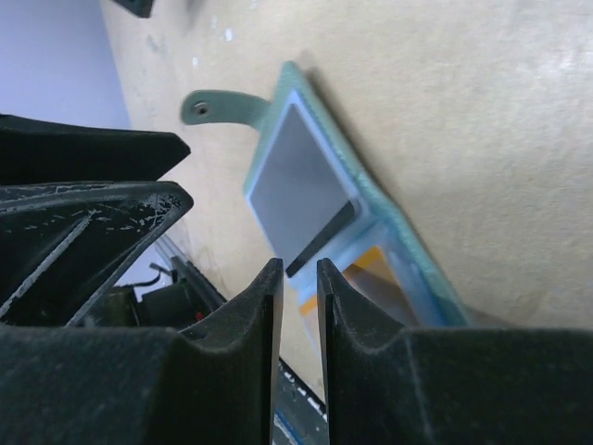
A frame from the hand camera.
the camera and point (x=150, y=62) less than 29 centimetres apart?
no
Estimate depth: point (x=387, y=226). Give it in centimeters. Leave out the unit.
13.0
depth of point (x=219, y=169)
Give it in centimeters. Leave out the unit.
28.7
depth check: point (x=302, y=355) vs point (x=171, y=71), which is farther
point (x=171, y=71)
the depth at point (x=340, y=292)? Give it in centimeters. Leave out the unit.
10.4
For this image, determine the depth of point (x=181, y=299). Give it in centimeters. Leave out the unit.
45.7
